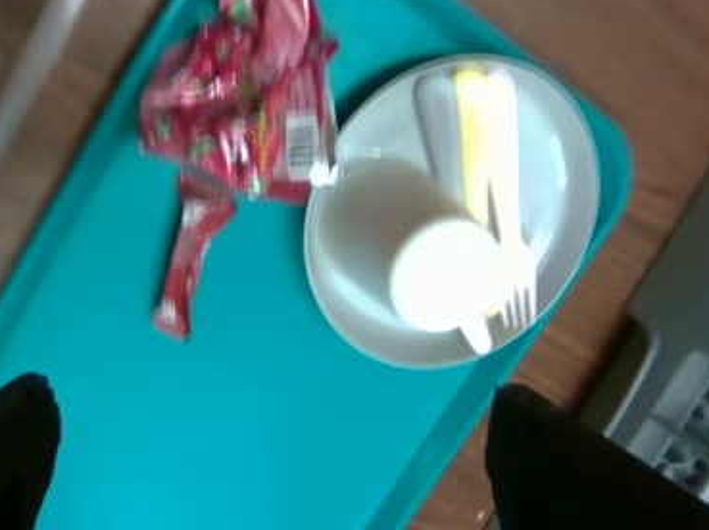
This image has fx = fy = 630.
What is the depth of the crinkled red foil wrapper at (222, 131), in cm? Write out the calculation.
Physical size ≈ 9.6 cm
Edge pixels: (140, 130), (334, 134)
Size in pixels = √((334 − 140)² + (134 − 130)²) = 194 px
Distance from the camera = focal length × physical size ÷ size in pixels = 630 × 9.6 ÷ 194 = 31.2 cm
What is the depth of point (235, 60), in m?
0.289
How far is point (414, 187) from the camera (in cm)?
31.1
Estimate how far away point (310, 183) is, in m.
0.316
